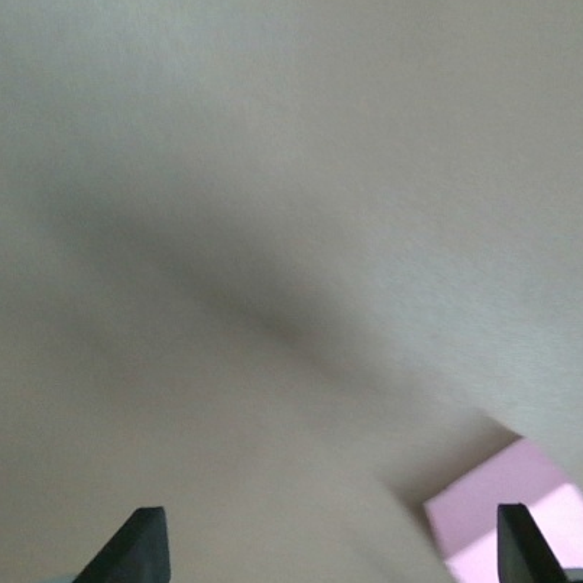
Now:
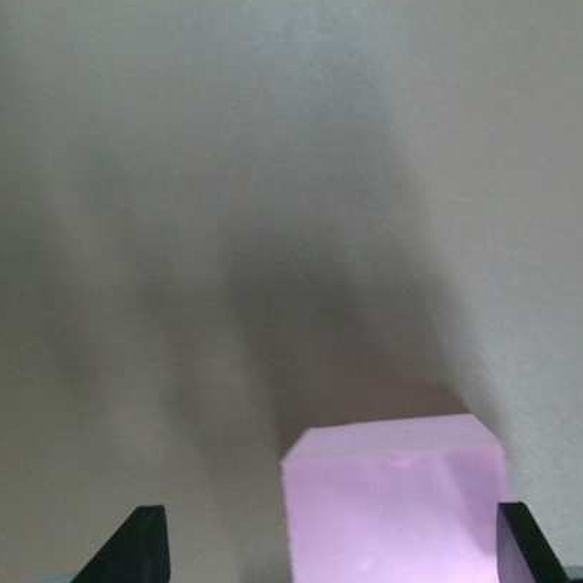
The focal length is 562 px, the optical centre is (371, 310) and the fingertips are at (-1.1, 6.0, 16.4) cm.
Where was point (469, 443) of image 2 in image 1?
[549, 480]
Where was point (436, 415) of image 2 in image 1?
[501, 451]
